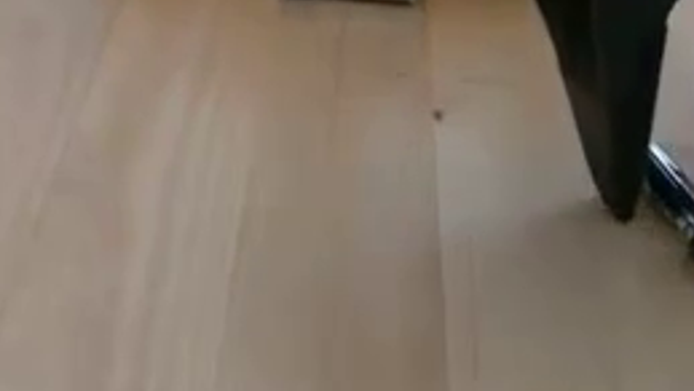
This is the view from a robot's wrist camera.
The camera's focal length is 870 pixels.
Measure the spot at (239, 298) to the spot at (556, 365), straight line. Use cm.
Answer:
6.8 centimeters.
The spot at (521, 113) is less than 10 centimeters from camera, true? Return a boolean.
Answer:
False
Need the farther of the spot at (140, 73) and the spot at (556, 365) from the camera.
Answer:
The spot at (140, 73).
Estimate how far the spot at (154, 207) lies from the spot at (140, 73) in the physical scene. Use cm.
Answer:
5.5 centimeters.
